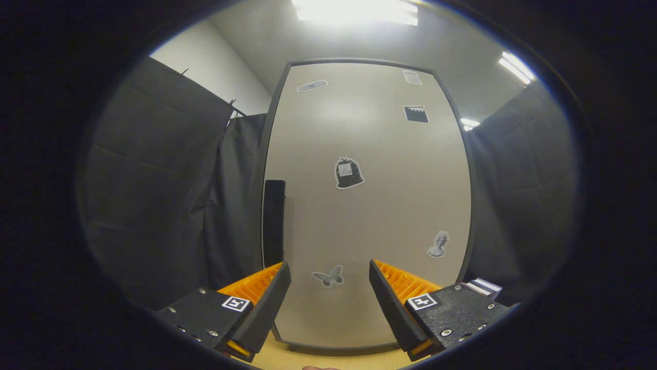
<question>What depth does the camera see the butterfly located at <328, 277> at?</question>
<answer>around 0.222 m</answer>
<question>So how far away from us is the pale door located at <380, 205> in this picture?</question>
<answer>around 0.229 m</answer>
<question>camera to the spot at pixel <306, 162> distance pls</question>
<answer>around 0.245 m</answer>
